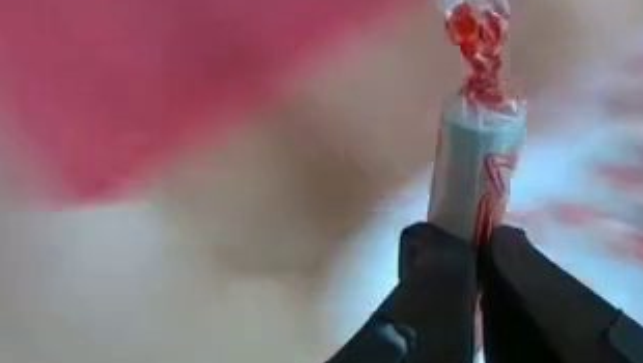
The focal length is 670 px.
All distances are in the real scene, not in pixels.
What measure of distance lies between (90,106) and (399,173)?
0.367ft

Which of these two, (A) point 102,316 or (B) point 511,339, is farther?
(A) point 102,316

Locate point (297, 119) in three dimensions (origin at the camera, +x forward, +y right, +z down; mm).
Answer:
(252, -8, -23)

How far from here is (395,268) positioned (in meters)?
0.258

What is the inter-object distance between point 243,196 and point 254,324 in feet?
0.159

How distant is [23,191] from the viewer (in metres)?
0.249

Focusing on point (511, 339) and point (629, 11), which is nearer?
point (511, 339)

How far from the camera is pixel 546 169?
0.253 metres

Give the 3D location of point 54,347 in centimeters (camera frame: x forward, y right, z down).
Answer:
(25.6, -9.2, 5.8)

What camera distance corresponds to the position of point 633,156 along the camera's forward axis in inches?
9.98

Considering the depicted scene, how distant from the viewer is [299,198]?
0.256 metres

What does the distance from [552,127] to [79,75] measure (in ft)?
0.567

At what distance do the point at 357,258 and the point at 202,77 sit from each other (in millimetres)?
87

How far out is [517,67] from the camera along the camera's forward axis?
0.838 ft

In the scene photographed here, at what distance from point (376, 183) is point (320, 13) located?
2.62 inches

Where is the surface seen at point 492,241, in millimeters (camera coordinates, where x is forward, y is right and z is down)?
(99, 26, 9)

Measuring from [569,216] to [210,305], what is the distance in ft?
0.463

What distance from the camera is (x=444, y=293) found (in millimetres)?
80

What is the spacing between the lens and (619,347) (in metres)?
0.065

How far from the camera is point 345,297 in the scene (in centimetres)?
26.0

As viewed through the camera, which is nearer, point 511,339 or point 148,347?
point 511,339
